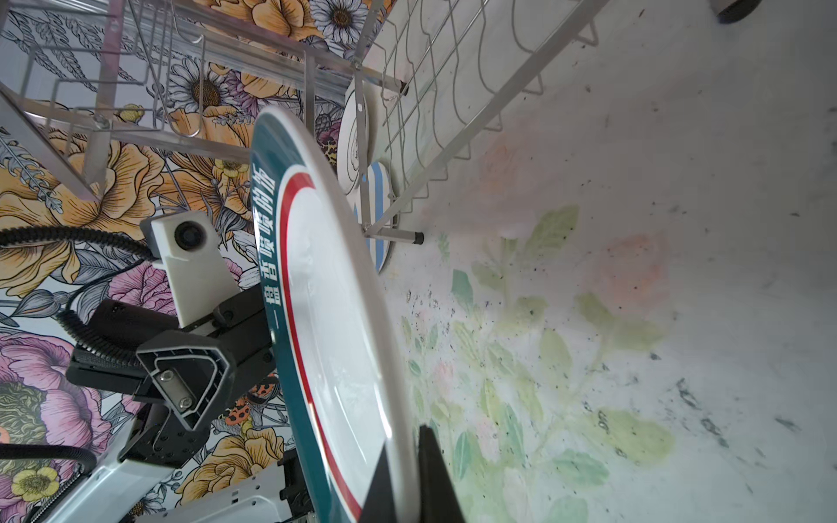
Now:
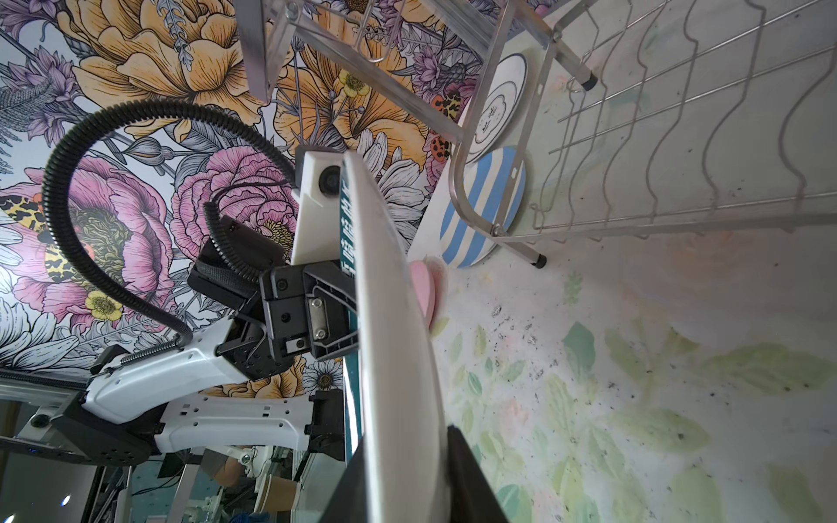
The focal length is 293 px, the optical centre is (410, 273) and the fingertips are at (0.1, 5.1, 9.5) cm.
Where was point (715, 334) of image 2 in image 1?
[523, 225]
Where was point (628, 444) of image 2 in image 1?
[510, 342]
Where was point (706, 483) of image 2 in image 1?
[554, 336]
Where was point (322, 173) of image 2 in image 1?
[175, 232]
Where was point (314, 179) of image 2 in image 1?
[170, 241]
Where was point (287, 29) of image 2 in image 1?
[98, 136]
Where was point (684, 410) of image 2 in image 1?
[527, 291]
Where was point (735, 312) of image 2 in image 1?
[525, 203]
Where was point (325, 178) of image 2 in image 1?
[181, 235]
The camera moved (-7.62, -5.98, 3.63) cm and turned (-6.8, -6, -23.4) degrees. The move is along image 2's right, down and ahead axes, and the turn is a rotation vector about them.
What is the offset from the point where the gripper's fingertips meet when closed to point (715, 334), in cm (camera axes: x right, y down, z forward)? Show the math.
Match in image 1: (523, 225)
Lens distortion: small
Without the rotation = (523, 225) rotated by (6.8, 6, 23.4) degrees = (579, 245)
Shift in x = 579 - 715 = -136 px
Pixels from centre = 579 - 410 = 169 px
Depth = (focal length × move right - pixels from centre × move ahead) / shift = (293 × (-7.62) - 169 × 3.63) / (-136) = (-2232.66 - 613.47) / (-136) = -2846.13 / (-136) = 20.9 cm
Right of the camera ≈ 21.8 cm
Down from the camera ≈ 4.0 cm
From the fingertips = (right, down, depth) - fingertips = (21.8, 4.0, 20.9) - (0.1, 5.1, 9.5) = (21.7, -1.1, 11.4) cm
Would closing now pinch that exact spot? no
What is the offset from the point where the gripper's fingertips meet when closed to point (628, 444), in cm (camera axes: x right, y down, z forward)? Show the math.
Match in image 1: (510, 342)
Lens distortion: small
Without the rotation = (510, 342) rotated by (6.8, 6, 23.4) degrees = (512, 349)
Shift in x = 512 - 628 = -116 px
Pixels from centre = 512 - 410 = 102 px
Depth = (focal length × move right - pixels from centre × move ahead) / shift = (293 × (-7.62) - 102 × 3.63) / (-116) = (-2232.66 - 370.26) / (-116) = -2602.92 / (-116) = 22.4 cm
Right of the camera ≈ 16.7 cm
Down from the camera ≈ 12.2 cm
From the fingertips = (right, down, depth) - fingertips = (16.7, 12.2, 22.4) - (0.1, 5.1, 9.5) = (16.6, 7.1, 12.9) cm
Would closing now pinch that exact spot? no
